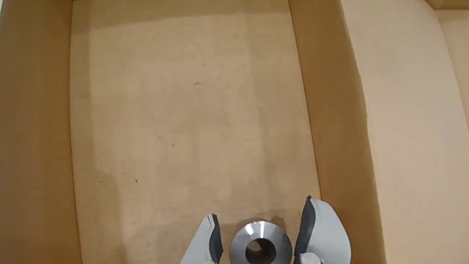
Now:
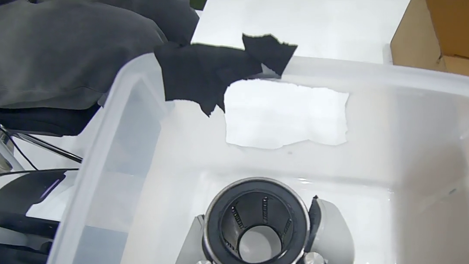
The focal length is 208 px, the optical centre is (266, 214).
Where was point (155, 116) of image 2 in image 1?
out of view
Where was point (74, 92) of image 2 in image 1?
out of view
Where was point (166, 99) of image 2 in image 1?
out of view
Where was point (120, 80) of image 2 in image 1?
out of view
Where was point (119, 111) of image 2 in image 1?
out of view
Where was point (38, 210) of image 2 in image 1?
out of view
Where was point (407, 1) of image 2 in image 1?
out of view
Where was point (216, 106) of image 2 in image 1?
out of view
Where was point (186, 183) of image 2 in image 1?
out of view
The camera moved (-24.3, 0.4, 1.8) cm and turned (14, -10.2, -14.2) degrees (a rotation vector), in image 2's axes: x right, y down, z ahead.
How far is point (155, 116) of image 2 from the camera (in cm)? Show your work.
In image 1: out of view, so can't triangulate
Depth by eye ≈ 11.9 cm
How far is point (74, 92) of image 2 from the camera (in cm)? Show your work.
In image 1: out of view, so can't triangulate
Depth by eye ≈ 33.1 cm
